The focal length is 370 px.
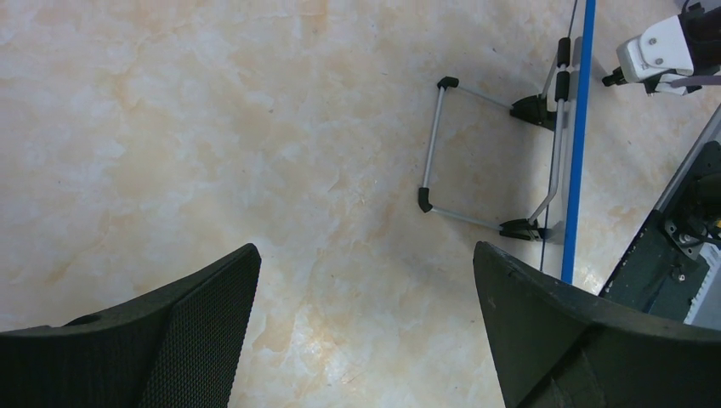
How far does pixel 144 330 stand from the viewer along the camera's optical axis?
0.073m

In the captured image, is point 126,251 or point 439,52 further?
point 439,52

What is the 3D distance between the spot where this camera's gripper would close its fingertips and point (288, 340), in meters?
0.205

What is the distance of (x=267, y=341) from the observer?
31.0 centimetres

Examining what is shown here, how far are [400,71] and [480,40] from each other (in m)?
0.125

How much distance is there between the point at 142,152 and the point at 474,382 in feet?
1.225

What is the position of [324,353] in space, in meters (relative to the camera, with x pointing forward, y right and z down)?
(0.324, -0.037, 0.132)

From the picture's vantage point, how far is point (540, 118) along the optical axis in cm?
43.5

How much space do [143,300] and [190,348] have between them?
0.65 inches

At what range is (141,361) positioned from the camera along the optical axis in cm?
7.1

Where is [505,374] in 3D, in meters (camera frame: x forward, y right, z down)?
(0.115, 0.044, 0.054)

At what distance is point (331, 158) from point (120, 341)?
0.299m

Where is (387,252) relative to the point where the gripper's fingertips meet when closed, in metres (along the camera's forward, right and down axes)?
(0.210, 0.020, 0.028)

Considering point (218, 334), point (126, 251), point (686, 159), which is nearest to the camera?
point (218, 334)

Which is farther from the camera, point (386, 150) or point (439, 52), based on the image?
point (439, 52)

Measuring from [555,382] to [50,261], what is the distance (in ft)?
1.103

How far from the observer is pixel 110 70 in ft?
1.005

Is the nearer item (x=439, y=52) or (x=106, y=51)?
(x=106, y=51)

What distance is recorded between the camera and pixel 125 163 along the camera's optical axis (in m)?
0.298

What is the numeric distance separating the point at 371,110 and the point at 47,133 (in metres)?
0.275

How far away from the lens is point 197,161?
316 millimetres

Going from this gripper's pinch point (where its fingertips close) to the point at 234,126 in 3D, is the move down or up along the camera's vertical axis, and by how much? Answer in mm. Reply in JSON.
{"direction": "up", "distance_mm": 90}

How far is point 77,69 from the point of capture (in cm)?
29.8

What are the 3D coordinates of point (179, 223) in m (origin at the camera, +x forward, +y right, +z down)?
(0.304, -0.155, 0.017)

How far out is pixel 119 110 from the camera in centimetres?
30.3

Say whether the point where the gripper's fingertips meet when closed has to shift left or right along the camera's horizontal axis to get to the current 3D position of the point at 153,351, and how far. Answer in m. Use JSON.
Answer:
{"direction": "left", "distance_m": 0.044}

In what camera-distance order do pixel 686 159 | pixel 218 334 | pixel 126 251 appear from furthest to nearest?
pixel 686 159 → pixel 126 251 → pixel 218 334
